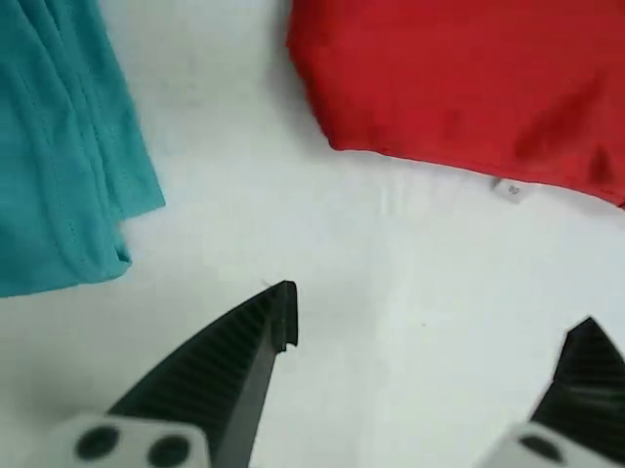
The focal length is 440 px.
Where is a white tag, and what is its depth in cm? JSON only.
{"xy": [513, 190], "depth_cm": 18.2}
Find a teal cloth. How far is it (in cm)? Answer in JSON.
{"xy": [76, 173], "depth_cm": 17.6}
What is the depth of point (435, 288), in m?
0.201
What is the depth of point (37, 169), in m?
0.176
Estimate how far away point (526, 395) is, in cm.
22.2
